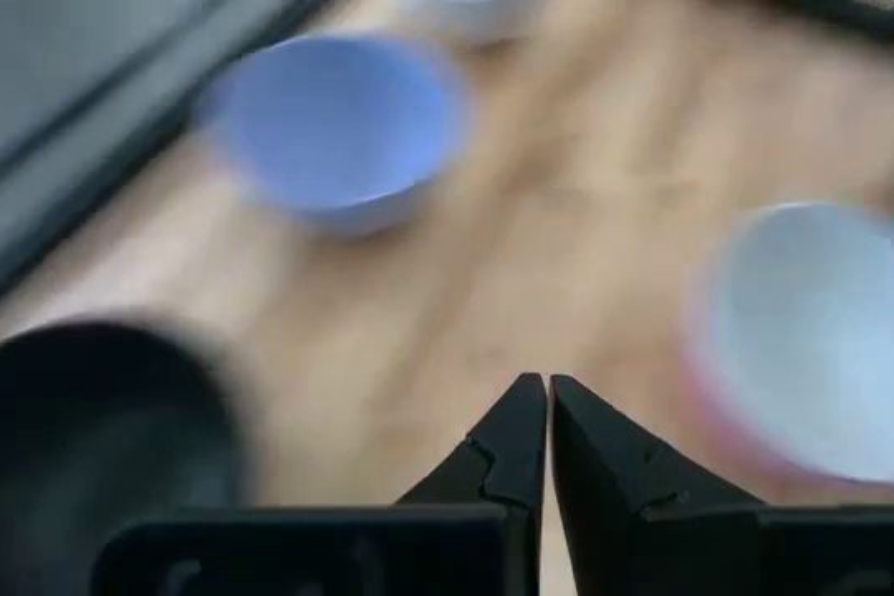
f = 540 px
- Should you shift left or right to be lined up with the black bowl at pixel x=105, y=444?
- Left
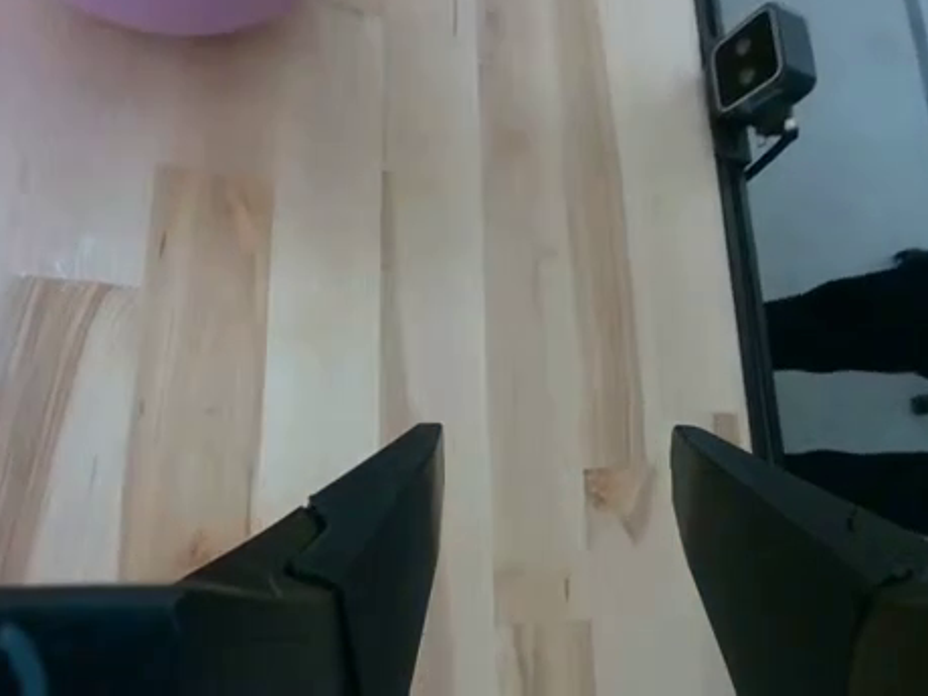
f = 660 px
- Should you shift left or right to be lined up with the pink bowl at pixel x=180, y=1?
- Left
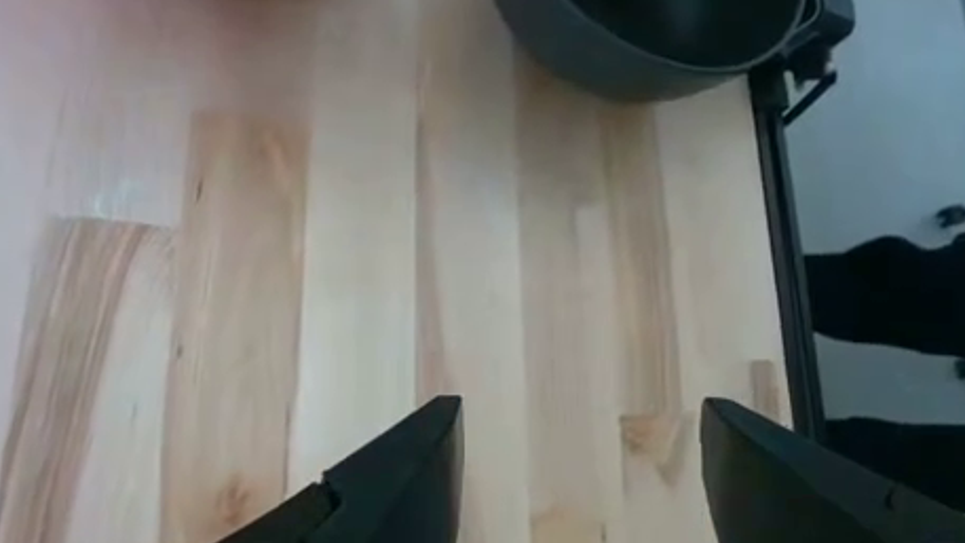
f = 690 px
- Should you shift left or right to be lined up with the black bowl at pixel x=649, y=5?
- Right
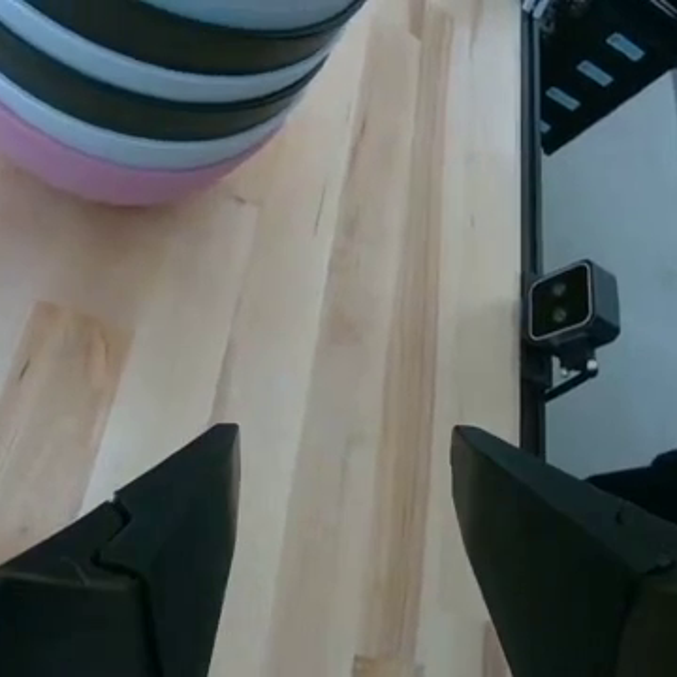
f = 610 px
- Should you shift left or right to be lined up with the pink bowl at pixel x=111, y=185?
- Left
